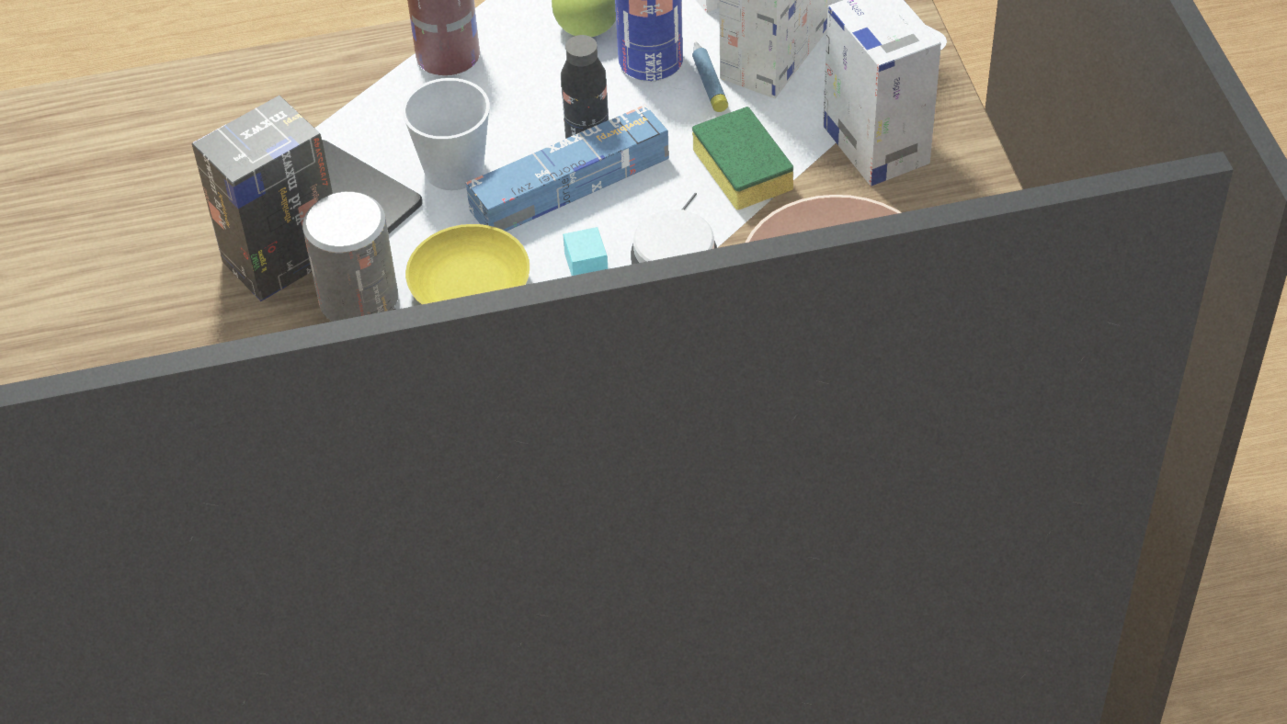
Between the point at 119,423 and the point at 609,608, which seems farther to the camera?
the point at 609,608

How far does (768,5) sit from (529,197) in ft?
0.975

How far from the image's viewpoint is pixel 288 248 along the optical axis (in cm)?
207.2

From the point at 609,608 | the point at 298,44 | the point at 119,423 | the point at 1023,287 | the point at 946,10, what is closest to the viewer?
the point at 119,423

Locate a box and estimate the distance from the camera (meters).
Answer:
[881, 86], 2.065 meters

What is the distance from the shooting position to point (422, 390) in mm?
1653

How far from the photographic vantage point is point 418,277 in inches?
82.21

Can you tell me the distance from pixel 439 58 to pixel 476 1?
1421mm

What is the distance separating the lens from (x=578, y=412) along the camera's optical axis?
1.716 meters

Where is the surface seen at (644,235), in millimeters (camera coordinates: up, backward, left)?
(112, -1989, -1)

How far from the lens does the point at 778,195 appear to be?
215.8 centimetres

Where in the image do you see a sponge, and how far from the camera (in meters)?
[743,158], 2.148 meters

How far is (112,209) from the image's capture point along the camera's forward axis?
2.177m

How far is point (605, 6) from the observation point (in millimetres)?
2271

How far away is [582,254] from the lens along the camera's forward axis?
81.85 inches

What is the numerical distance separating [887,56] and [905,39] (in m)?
0.028

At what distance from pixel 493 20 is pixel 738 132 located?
326 millimetres

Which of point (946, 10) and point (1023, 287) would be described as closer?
point (1023, 287)

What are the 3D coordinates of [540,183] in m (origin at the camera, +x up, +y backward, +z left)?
(0.169, -2.125, 0.097)
